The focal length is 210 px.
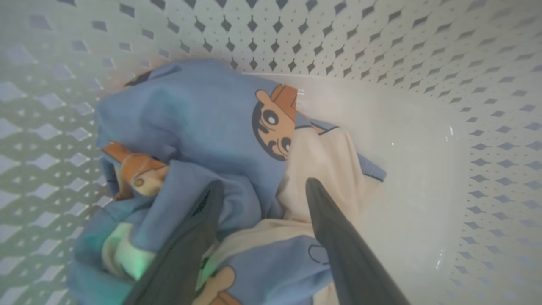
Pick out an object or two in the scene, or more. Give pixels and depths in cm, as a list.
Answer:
- light-blue cartoon-print clothes (203, 123): 9.6 cm

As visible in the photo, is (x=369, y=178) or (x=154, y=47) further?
(x=369, y=178)

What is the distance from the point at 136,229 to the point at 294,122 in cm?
8.6

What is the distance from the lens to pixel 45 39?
0.06m

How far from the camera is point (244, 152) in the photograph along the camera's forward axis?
0.329 ft

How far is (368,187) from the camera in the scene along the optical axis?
0.469 feet

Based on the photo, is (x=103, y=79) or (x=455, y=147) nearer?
(x=103, y=79)

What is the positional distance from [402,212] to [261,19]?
153mm

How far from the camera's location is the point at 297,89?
125 millimetres

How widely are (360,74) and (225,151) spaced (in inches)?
3.42

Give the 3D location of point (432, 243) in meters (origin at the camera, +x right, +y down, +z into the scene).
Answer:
(0.118, 0.071, 0.148)

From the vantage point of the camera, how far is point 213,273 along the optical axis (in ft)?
0.26

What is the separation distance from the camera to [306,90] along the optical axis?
0.407 feet

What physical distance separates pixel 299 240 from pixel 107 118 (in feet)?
0.34

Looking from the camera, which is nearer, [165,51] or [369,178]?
[165,51]

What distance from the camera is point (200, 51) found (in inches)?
3.99

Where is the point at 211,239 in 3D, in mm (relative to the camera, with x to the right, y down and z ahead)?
(-23, 36, 81)

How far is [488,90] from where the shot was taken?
0.11 metres
